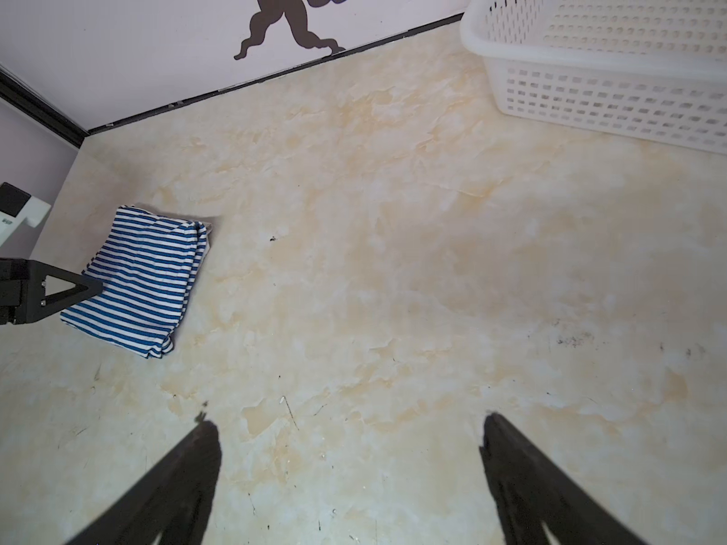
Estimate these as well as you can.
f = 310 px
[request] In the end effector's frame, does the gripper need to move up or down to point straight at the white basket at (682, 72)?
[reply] up
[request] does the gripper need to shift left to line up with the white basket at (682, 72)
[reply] no
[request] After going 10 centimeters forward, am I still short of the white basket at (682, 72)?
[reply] yes
